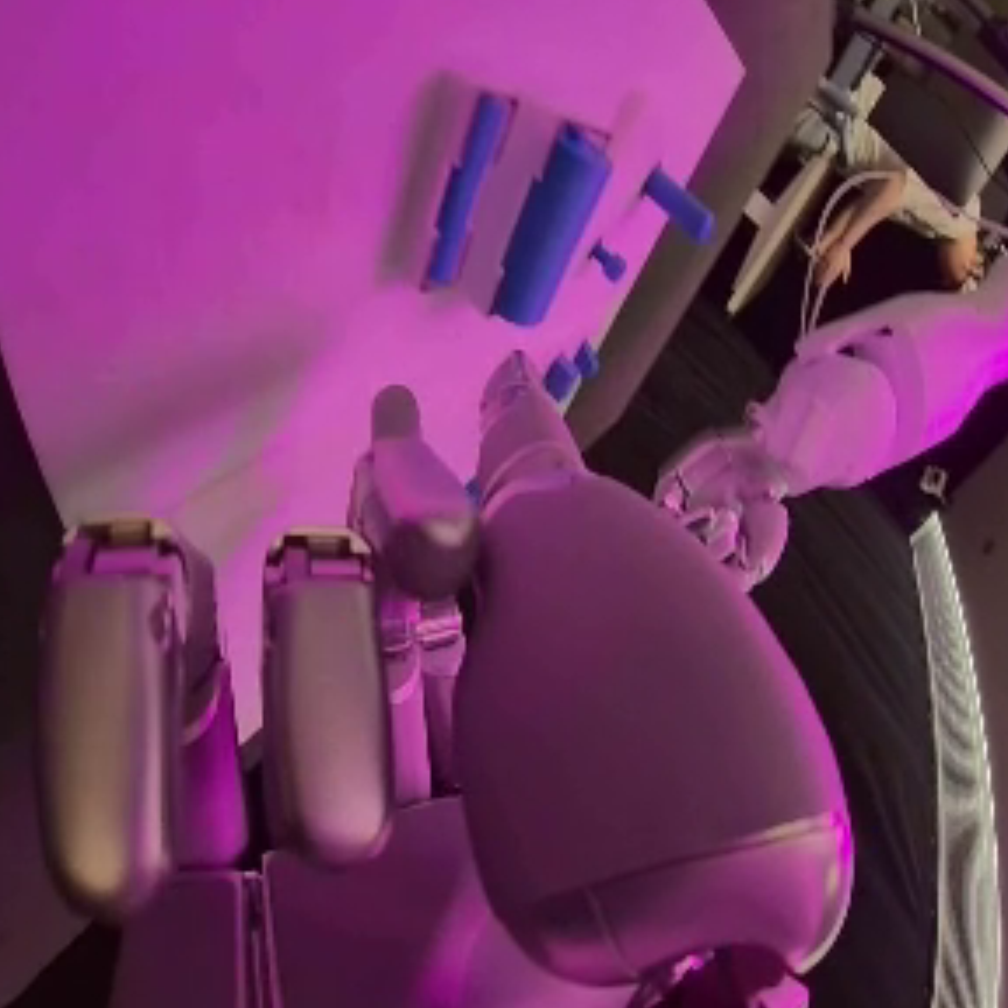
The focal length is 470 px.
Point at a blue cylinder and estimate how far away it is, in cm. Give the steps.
Pixel: (565, 201)
Edge pixels: (508, 321), (587, 142)
Apparent size = √((587 − 508)² + (321 − 142)²) = 196 px
Physical size ≈ 6.1 cm
Distance from the camera = focal length × physical size ÷ apparent size = 470 × 6.1 ÷ 196 = 14.6 cm
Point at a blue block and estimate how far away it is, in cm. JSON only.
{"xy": [495, 113], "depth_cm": 11.1}
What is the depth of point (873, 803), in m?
1.112
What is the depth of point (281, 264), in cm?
10.8
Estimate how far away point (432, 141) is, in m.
0.119
